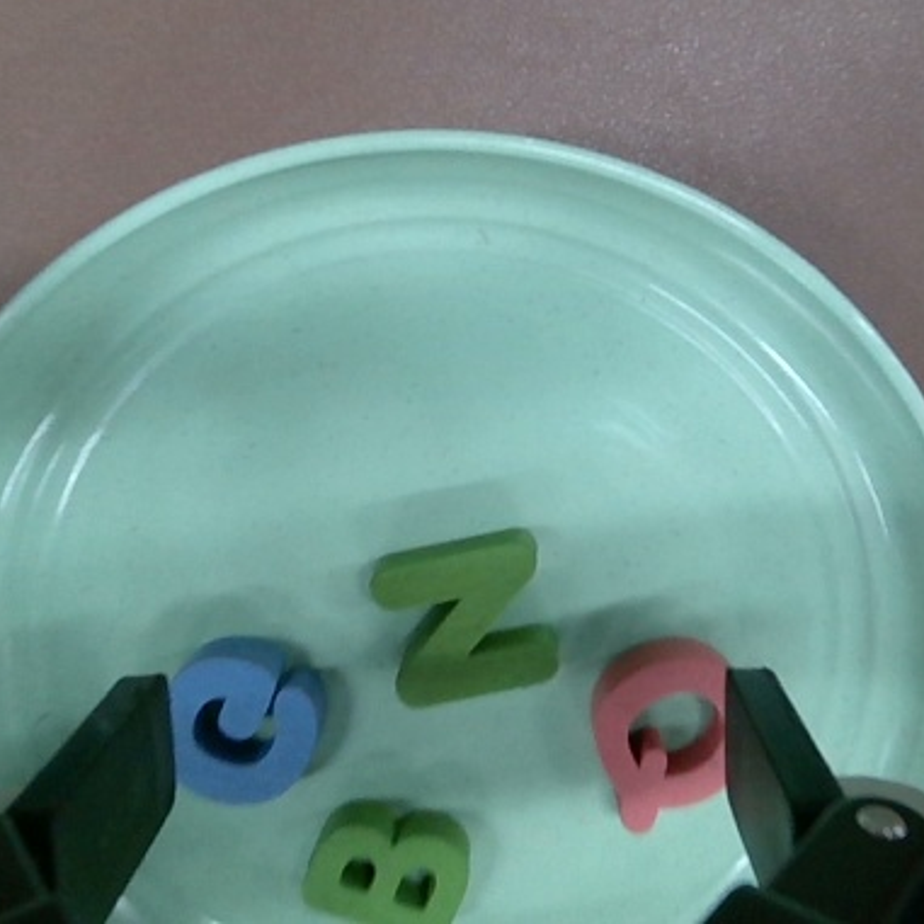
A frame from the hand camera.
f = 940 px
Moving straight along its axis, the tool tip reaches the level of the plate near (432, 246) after 1.6 centimeters.
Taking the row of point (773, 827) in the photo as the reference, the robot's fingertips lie above it.
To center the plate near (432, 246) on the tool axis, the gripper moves 0.3 centimeters left and 7.7 centimeters up.
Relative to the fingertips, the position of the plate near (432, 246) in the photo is higher.
